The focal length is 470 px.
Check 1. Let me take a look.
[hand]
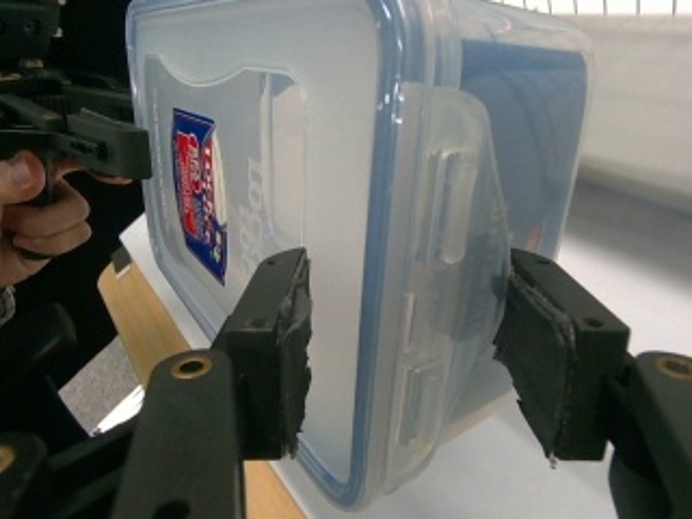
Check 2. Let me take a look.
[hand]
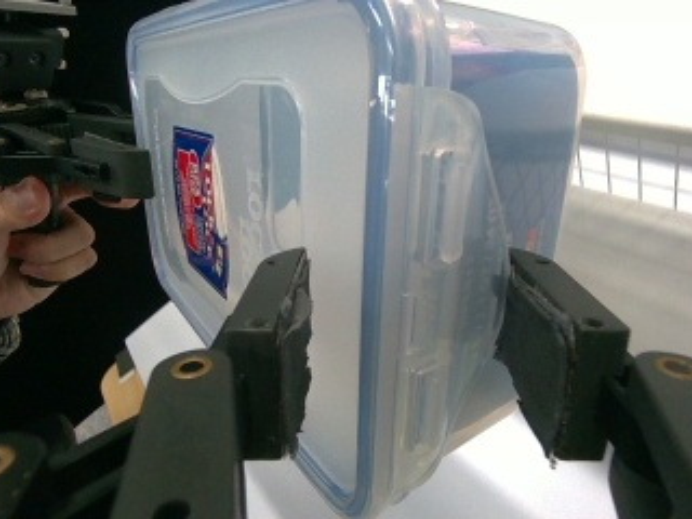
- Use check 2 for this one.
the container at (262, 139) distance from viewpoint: 13.6 cm
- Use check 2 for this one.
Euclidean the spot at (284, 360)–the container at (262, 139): 8.2 cm
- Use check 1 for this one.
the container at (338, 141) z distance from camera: 9.2 cm
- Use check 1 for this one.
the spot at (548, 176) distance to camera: 11.8 cm
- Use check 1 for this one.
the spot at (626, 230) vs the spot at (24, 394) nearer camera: The spot at (626, 230)
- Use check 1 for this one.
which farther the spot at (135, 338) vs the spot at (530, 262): The spot at (135, 338)
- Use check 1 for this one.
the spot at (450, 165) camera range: 8.4 cm
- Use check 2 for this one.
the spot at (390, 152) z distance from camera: 7.8 cm
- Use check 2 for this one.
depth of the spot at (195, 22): 17.0 cm
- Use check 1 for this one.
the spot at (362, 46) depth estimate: 8.2 cm
